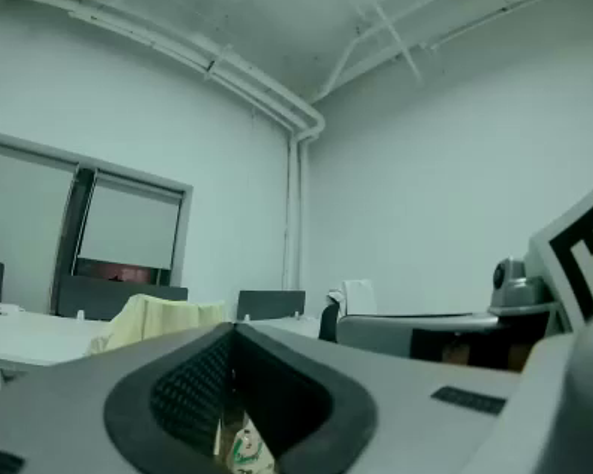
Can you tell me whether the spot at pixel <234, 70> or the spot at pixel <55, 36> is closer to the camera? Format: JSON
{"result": "spot at pixel <55, 36>"}
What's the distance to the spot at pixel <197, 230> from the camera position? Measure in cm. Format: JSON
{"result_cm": 154}
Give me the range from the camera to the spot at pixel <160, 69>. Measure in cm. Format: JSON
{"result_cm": 133}
